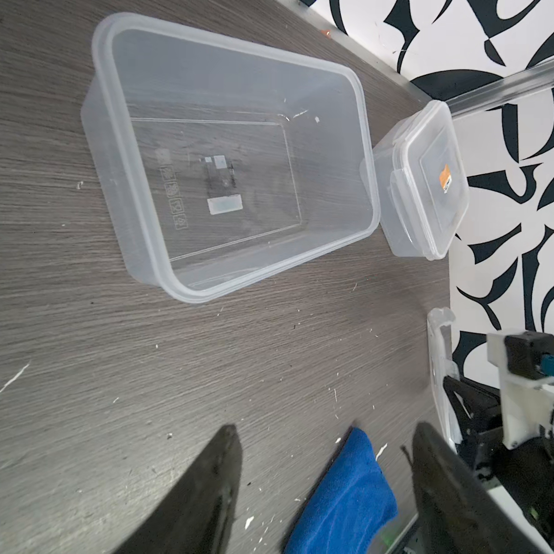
lateral/vertical alignment correction for the white sticker @ [221, 204]
A: left 93 millimetres; up 5 millimetres
B: right 93 millimetres; up 5 millimetres
Answer:
A
Straight-line distance, gripper fingertips to the blue cloth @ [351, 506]?
A: 391 millimetres
B: 548 millimetres
Answer:
A
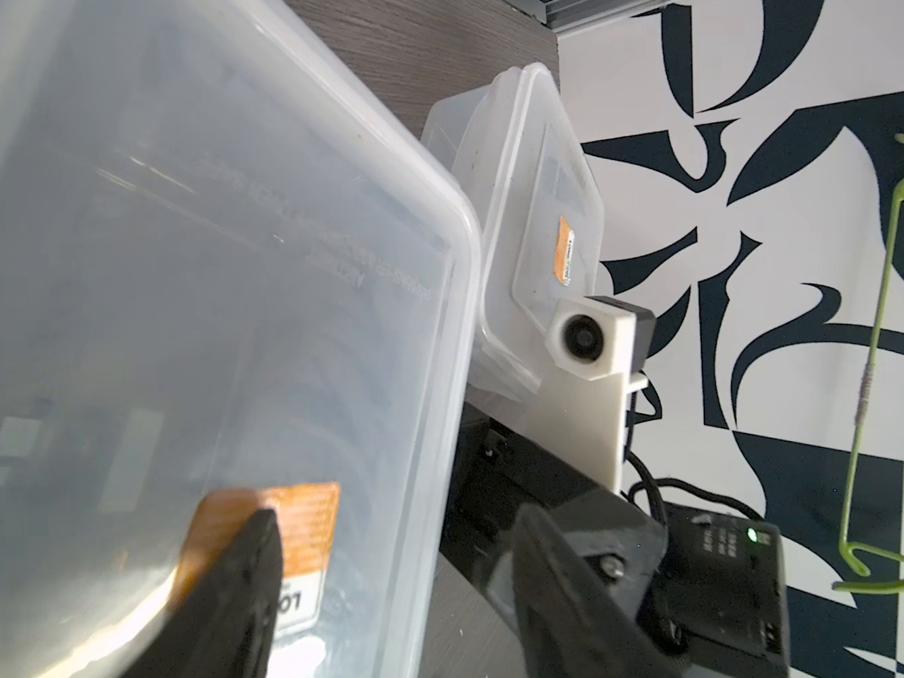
lateral/vertical alignment correction for the lid @ [521, 171]
A: left 76 millimetres; up 22 millimetres
B: right 76 millimetres; up 22 millimetres
C: right 76 millimetres; down 22 millimetres
D: left 76 millimetres; down 22 millimetres
Answer:
B
Straight-line distance, gripper fingertips to the orange sticker @ [567, 233]?
A: 383 millimetres
B: 110 millimetres
C: 166 millimetres
D: 252 millimetres
Answer:
D
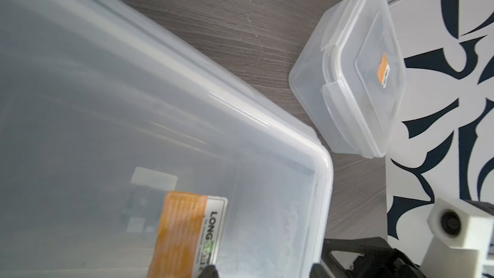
lateral/vertical alignment correction for the lid @ [363, 58]
A: right 124 millimetres; down 78 millimetres
B: left 124 millimetres; up 78 millimetres
C: right 124 millimetres; up 78 millimetres
D: left 124 millimetres; down 78 millimetres
Answer:
C
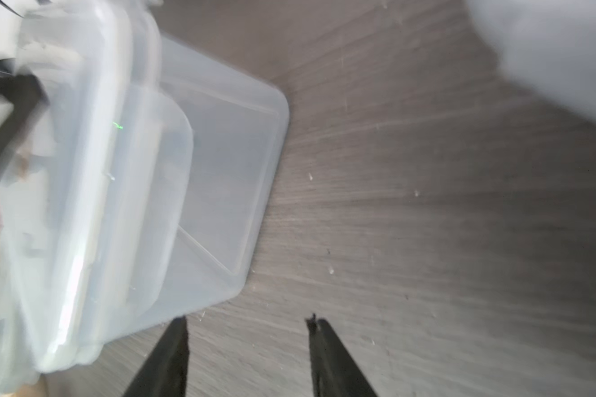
lateral/vertical alignment correction for the lid @ [92, 189]
A: left 64 millimetres; down 27 millimetres
B: right 64 millimetres; down 27 millimetres
C: left 64 millimetres; up 27 millimetres
D: right 64 millimetres; up 27 millimetres
Answer:
C
